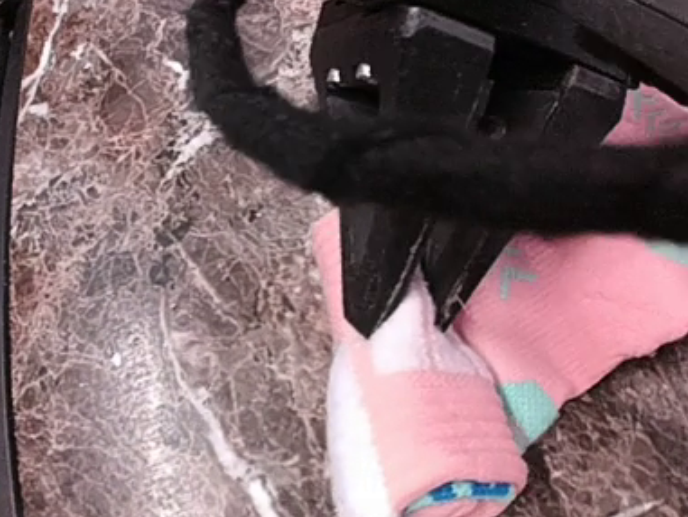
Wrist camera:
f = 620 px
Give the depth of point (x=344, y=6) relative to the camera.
around 14.4 cm
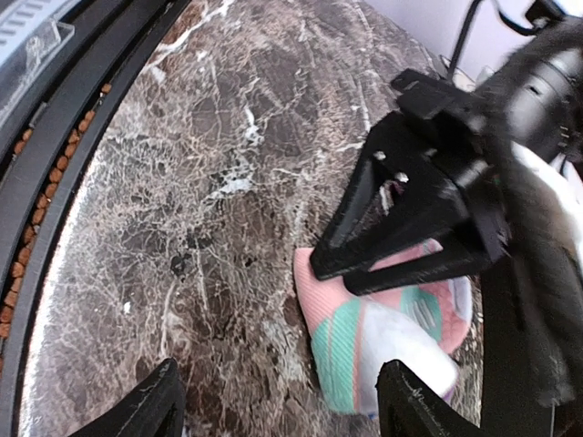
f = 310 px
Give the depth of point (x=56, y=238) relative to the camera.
around 12.0 cm
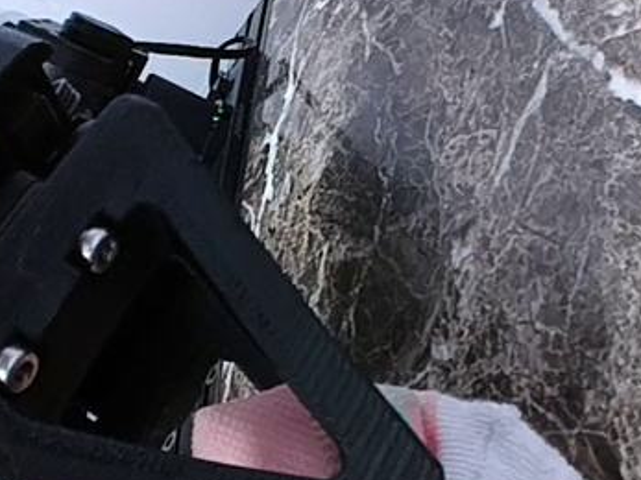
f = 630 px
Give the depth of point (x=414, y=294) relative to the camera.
around 16.7 cm
